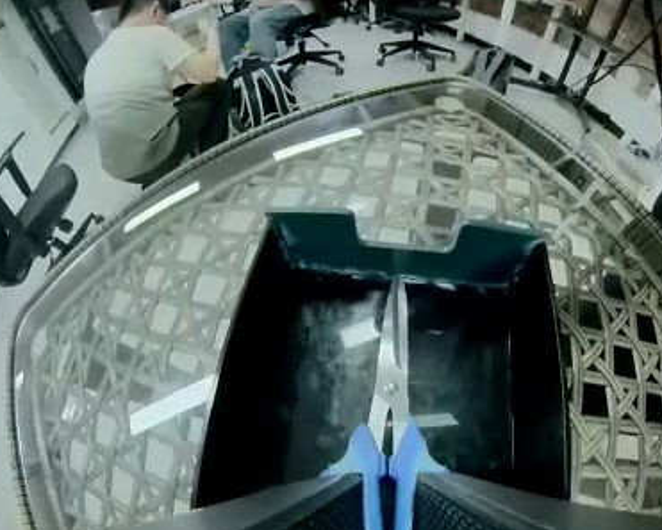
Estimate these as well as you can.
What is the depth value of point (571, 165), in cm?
19.8 centimeters
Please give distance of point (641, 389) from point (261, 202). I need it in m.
0.312 meters
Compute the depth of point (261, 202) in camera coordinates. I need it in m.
0.229 meters
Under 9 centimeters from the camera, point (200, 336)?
nope
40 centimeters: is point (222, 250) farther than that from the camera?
nope
